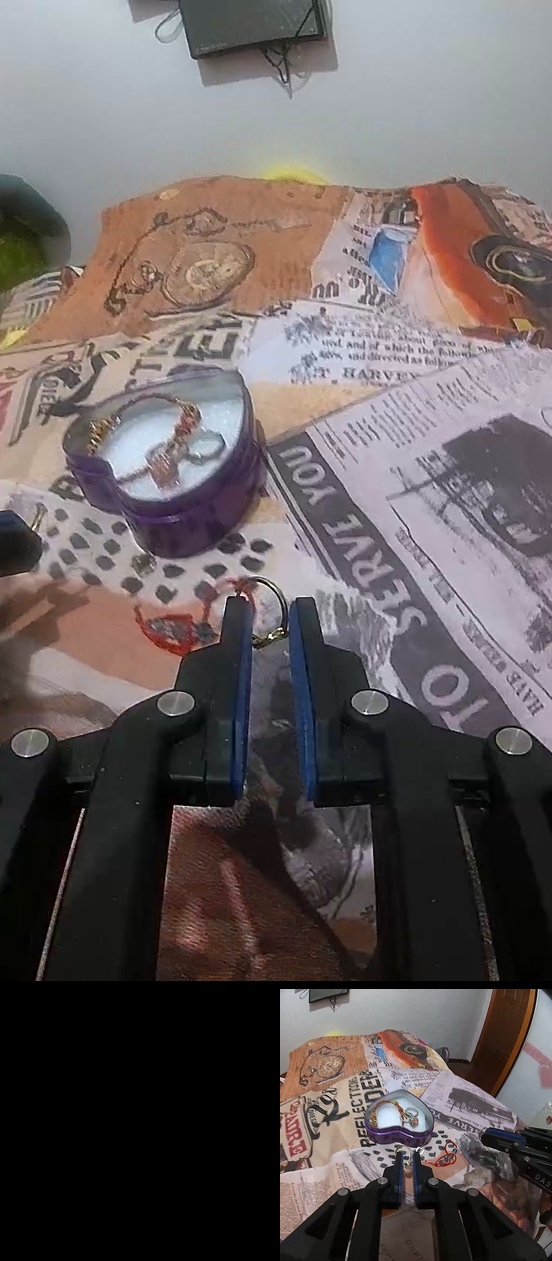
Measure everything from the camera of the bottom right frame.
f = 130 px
**Question:** Going by depth from the camera, is pixel x=492, y=1085 the nearer one relative to pixel x=338, y=1116?
1) Yes
2) No
**Answer:** 2

**Question:** depth check: the pink stone @ x=414, y=1122 vs pixel x=429, y=1095, which is farther
1) pixel x=429, y=1095
2) the pink stone @ x=414, y=1122
**Answer:** 1

**Question:** Work out how far pixel x=444, y=1097 is from the pink stone @ x=414, y=1122.
1) 130 millimetres
2) 60 millimetres
3) 281 millimetres
4) 605 millimetres
**Answer:** 1

**Question:** What is the distance between the camera and the printed bedspread @ x=325, y=1135?
1) 769 millimetres
2) 278 millimetres
3) 463 millimetres
4) 168 millimetres
**Answer:** 4

